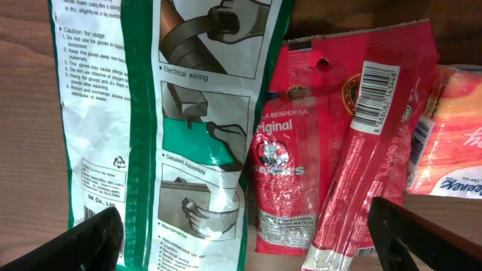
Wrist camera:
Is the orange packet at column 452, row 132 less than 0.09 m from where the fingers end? no
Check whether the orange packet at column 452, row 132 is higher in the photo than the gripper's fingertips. yes
